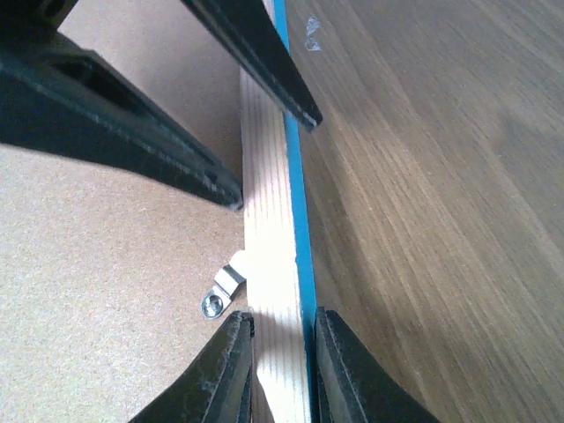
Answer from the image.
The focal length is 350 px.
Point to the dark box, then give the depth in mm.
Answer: I can't spot any dark box.
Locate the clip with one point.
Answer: (221, 295)
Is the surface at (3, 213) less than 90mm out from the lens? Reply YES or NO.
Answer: NO
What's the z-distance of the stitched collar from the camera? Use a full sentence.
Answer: I can't see the stitched collar here.
